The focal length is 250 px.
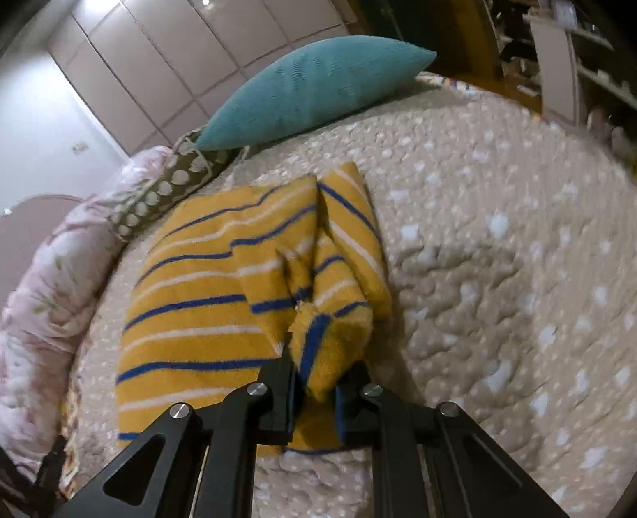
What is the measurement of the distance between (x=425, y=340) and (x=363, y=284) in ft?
0.161

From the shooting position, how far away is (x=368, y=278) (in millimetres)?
143

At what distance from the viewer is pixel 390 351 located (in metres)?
0.135

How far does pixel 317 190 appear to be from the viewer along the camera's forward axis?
19.8 cm

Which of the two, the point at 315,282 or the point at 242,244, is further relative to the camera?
the point at 242,244

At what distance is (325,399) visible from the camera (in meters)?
0.081

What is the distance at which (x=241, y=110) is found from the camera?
354 millimetres

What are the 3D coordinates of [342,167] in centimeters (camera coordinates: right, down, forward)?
(2.3, -9.0, 23.6)

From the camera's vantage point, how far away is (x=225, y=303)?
0.455 ft

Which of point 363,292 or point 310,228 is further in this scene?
point 310,228

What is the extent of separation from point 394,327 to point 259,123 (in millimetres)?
377

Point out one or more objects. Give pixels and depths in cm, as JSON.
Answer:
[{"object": "beige dotted bedspread", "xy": [500, 279], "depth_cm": 12.5}, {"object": "teal cushion", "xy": [315, 90], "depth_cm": 33.3}, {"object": "dotted bolster", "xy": [167, 193], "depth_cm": 46.9}]

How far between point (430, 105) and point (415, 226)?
0.804 feet

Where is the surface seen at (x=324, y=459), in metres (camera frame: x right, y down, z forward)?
(0.004, 0.111, 0.107)

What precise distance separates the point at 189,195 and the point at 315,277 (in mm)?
488

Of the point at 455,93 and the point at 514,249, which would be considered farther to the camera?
the point at 455,93

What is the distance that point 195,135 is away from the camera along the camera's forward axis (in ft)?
1.383

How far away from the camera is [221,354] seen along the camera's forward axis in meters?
0.121
